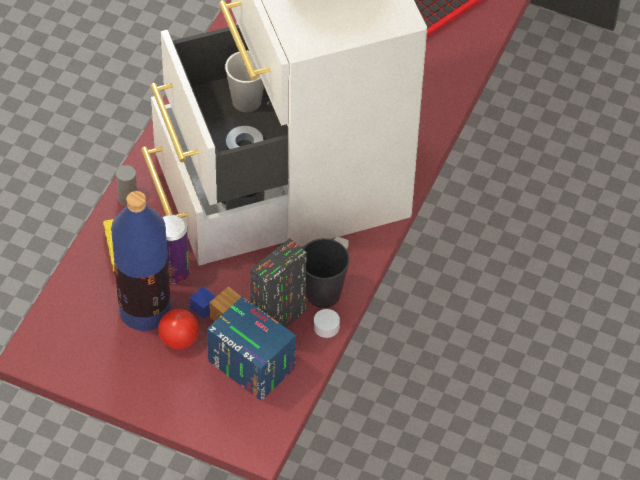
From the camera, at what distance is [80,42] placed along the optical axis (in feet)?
17.50

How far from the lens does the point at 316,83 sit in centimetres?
358.4

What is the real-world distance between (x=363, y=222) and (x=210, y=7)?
1.60 metres

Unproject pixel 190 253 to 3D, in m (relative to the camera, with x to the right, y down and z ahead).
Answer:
(-0.223, 0.023, 3.916)

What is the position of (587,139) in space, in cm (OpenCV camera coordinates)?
(61.1, -23.0, 518.8)

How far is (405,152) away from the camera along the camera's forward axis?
12.505 feet

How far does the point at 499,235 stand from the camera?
5025mm

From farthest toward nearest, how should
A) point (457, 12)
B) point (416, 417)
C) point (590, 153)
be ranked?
point (590, 153) > point (416, 417) > point (457, 12)

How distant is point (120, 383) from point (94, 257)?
26.2 cm

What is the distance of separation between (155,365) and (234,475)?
922 millimetres

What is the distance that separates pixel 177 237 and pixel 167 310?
0.431 ft

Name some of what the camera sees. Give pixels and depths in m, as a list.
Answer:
- bottle (141, 264): 3.664 m
- box (251, 348): 3.684 m

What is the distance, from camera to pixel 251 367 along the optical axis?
3.68 metres

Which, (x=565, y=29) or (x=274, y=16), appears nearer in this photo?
(x=274, y=16)

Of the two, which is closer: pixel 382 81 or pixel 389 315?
pixel 382 81

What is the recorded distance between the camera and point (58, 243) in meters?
4.99

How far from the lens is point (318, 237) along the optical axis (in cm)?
392.4

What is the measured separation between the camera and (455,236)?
16.473 ft
